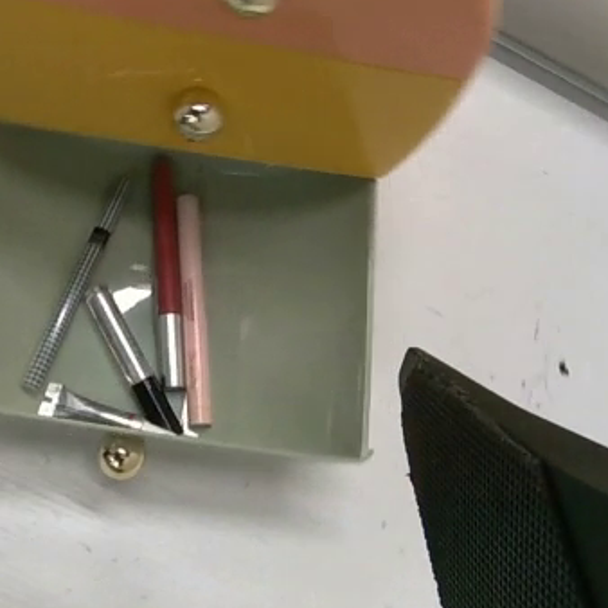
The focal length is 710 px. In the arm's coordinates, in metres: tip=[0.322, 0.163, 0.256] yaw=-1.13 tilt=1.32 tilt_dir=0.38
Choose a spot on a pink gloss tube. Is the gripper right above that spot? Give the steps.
Pink gloss tube: at (186, 204)
Going straight down, the gripper lands at: (104, 505)
Error right in the image: about 0.032 m
Error up in the image: about 0.161 m
Image right, in the arm's axes = (cos(yaw), sin(yaw)) = (cos(-1.13), sin(-1.13)) = (0.427, -0.904)
Image up, in the arm's axes = (-sin(yaw), cos(yaw)) = (0.904, 0.427)
Move = error right * image right + error up * image up = 0.032 * (0.427, -0.904) + 0.161 * (0.904, 0.427) = (0.159, 0.040) m
Goal = tip + move = (0.322, 0.163) + (0.159, 0.040) = (0.481, 0.203) m
Length of the move = sqrt(0.159^2 + 0.040^2) = 0.164 m
Lined up (within 0.02 m)? 0.164 >= 0.02, so no
